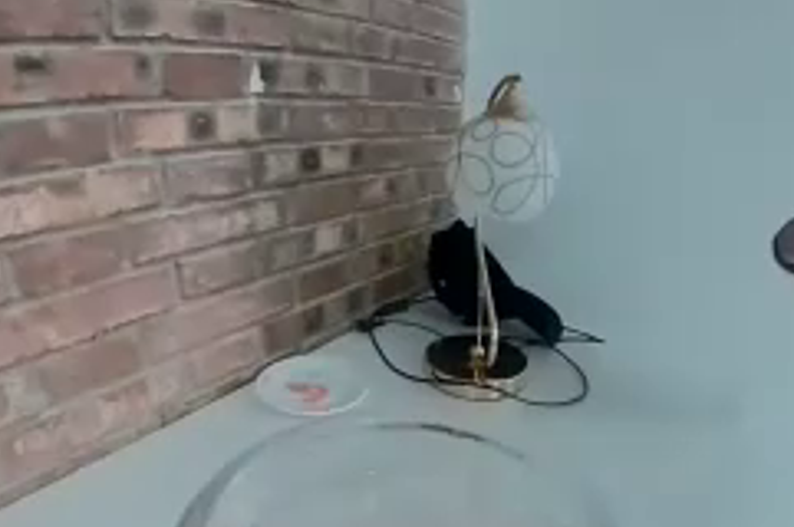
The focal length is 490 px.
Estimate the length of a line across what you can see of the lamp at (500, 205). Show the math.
Actual size ≈ 39.9 cm
Endpoints: (474, 391), (518, 78)
Apparent size = √((518 − 474)² + (391 − 78)²) = 316 px
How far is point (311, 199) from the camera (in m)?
0.695
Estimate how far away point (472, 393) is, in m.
0.654
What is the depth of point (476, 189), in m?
0.523
